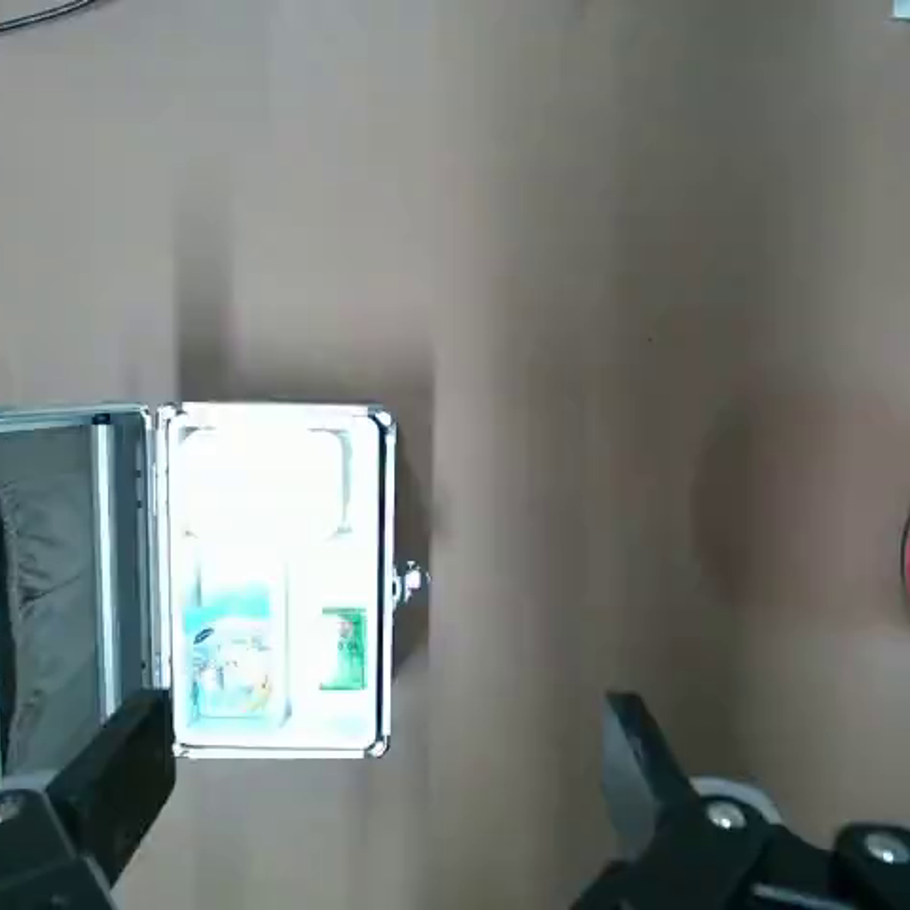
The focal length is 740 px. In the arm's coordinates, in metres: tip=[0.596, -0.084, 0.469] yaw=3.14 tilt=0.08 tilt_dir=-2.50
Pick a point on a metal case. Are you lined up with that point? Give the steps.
Metal case: pixel (198, 550)
Spot straight below the gripper: (394, 499)
Error right in the picture ~ -0.145 m
Error up in the picture ~ -0.041 m
Picture right, in the arm's axes = (cos(yaw), sin(yaw)) = (cos(3.14), sin(3.14)) = (-1.000, 0.002)
Picture up, in the arm's axes = (-sin(yaw), cos(yaw)) = (-0.002, -1.000)
Move = error right * picture right + error up * picture up = -0.145 * (-1.000, 0.002) + (-0.041) * (-0.002, -1.000) = (0.145, 0.041) m
New position = tip + move = (0.596, -0.084) + (0.145, 0.041) = (0.741, -0.043) m
Distance to move = sqrt(0.145**2 + 0.041**2) = 0.151 m
Lined up (within 0.02 m)? 0.151 >= 0.02, so no
